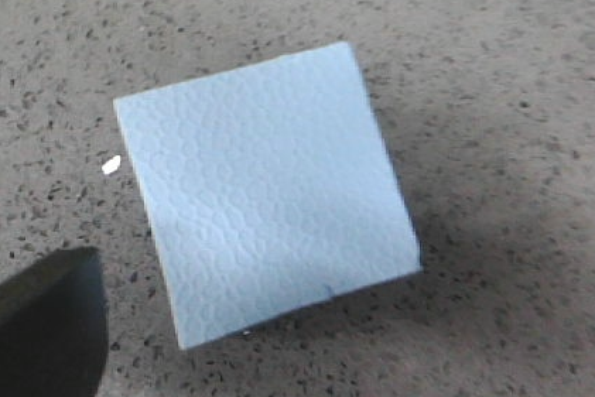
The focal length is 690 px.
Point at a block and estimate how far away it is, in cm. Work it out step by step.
Position in the image: (276, 206)
Opposite edges: (151, 223), (388, 159)
Span in the image = √((388 − 151)² + (223 − 159)²) = 245 px
Physical span ≈ 5.7 cm
Distance from the camera = focal length × physical span / span in the image = 690 × 5.7 / 245 = 16.1 cm
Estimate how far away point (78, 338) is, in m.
0.089
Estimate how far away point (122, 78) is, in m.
0.226
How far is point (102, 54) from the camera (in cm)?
22.7
